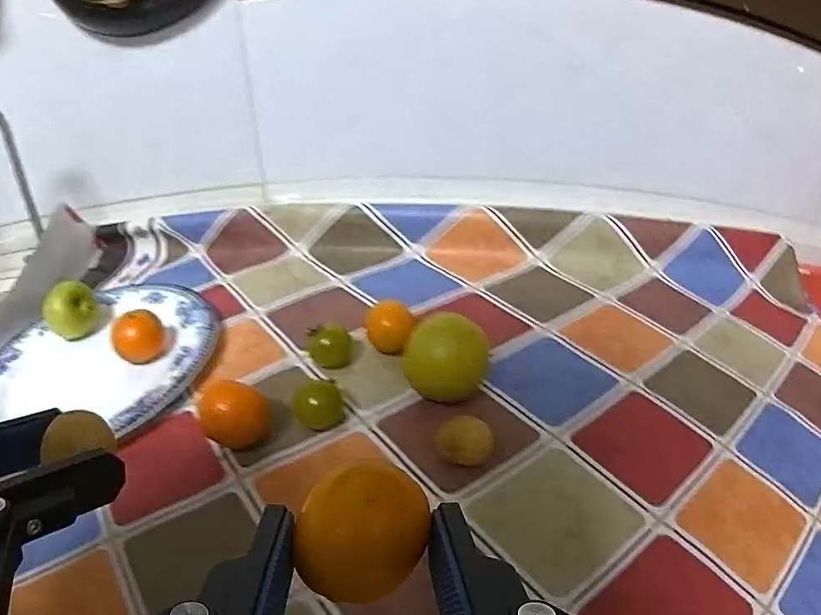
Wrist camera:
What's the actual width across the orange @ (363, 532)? 0.029 m
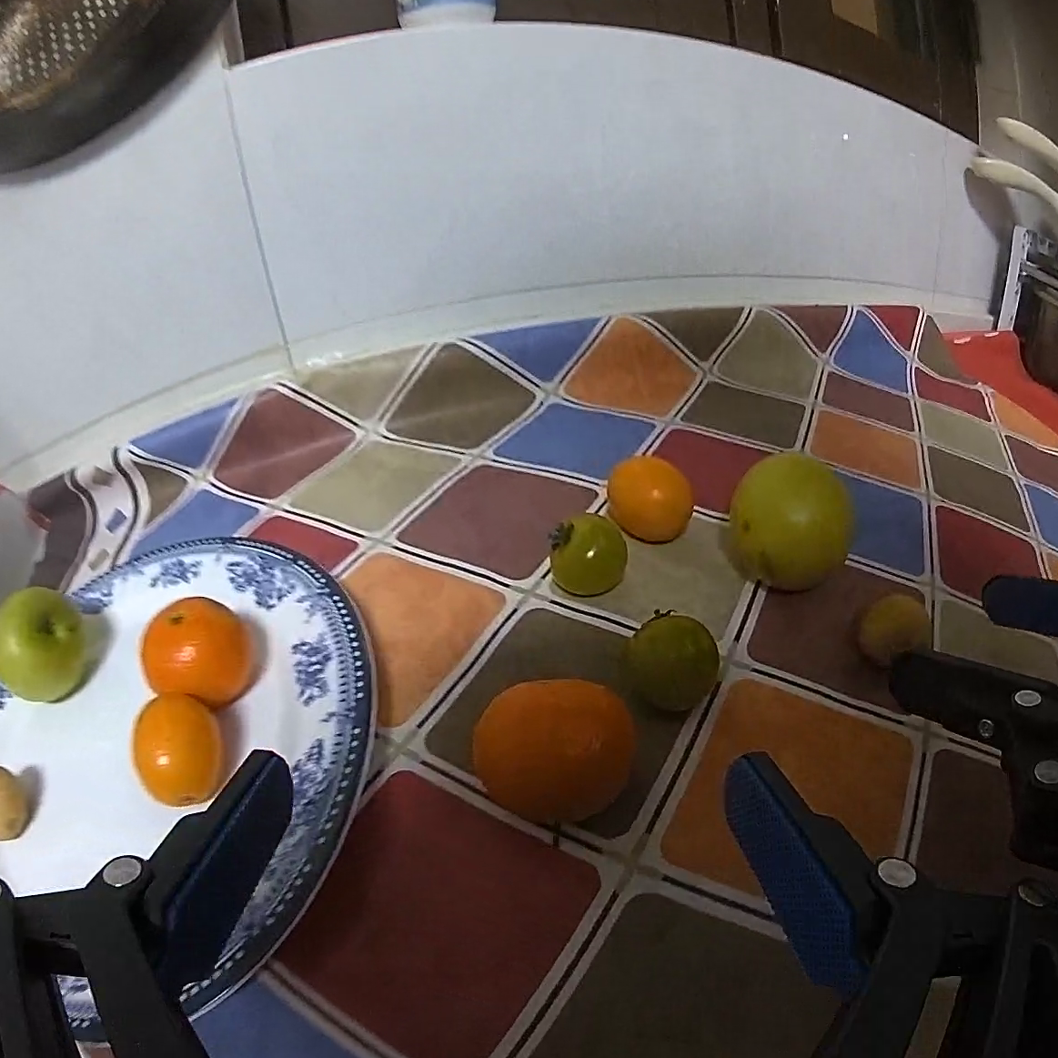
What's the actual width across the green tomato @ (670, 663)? 0.029 m
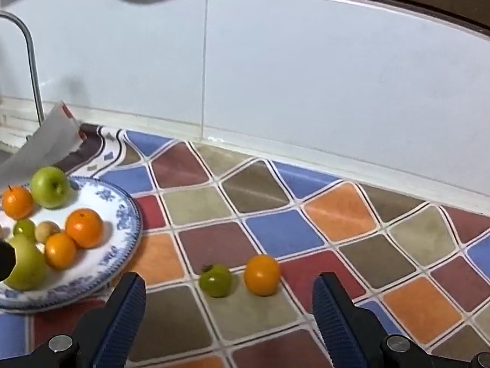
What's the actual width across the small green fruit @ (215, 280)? 0.031 m
